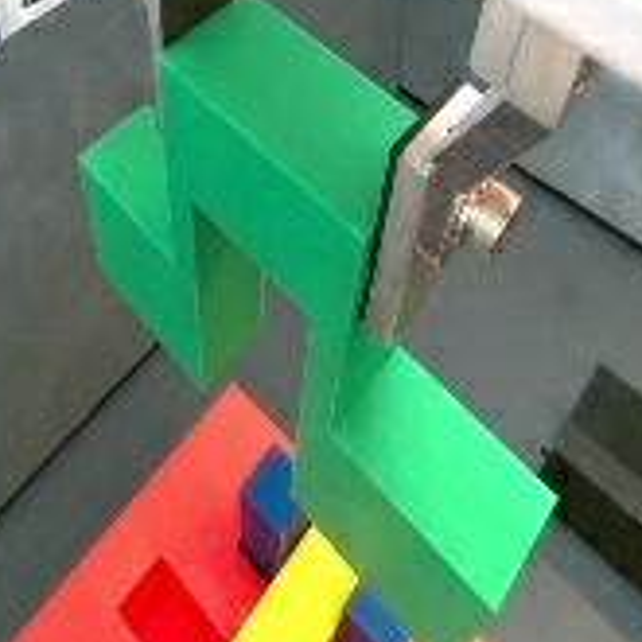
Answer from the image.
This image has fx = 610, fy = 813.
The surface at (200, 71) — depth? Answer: Approximately 15 cm.
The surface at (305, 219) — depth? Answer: Approximately 14 cm.
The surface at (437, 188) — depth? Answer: Approximately 12 cm.
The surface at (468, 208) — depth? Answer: Approximately 12 cm.
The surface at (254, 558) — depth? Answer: Approximately 35 cm.
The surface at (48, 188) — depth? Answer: Approximately 43 cm.
